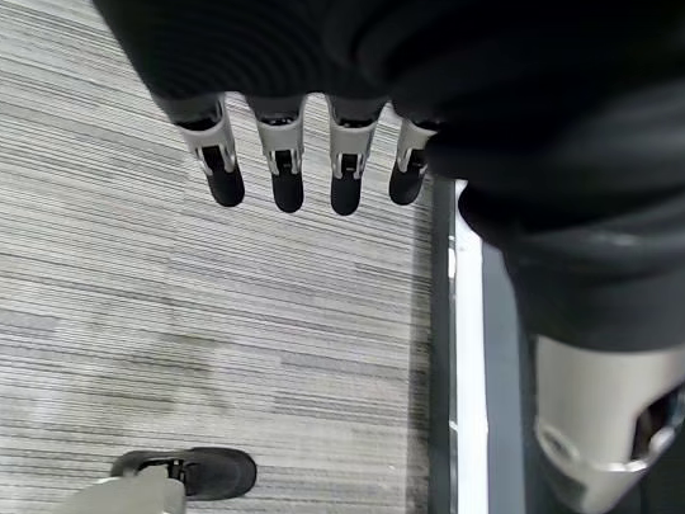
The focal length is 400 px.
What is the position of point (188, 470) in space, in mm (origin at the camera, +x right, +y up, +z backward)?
(-212, -292, -519)

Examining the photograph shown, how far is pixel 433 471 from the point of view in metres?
0.608

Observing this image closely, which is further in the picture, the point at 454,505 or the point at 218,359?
the point at 218,359

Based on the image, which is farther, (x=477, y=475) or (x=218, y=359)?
(x=218, y=359)

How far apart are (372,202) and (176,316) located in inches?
16.01

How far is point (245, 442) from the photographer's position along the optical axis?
559 mm

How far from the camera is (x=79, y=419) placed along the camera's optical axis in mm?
502

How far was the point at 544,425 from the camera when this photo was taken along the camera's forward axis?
0.239ft

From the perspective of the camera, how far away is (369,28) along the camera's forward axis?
59mm

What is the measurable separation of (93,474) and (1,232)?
346mm

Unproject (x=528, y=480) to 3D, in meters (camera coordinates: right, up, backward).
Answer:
(0.263, -0.316, -0.533)

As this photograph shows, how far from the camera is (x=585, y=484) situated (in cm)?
6.9

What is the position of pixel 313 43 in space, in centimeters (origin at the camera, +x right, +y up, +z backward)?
(-0.5, 3.4, -6.8)

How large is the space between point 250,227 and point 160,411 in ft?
1.023

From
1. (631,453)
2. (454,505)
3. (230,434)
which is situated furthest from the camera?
(230,434)

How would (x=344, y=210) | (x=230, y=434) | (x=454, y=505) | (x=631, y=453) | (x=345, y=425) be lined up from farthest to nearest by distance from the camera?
(x=345, y=425) > (x=230, y=434) > (x=454, y=505) > (x=344, y=210) > (x=631, y=453)

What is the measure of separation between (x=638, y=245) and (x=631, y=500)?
0.783 m

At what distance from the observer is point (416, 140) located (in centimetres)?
12.9

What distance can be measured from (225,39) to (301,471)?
620 millimetres

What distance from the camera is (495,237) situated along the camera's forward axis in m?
0.063

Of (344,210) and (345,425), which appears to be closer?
(344,210)

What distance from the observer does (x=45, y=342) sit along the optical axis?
1.701ft

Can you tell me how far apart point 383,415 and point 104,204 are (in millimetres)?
546
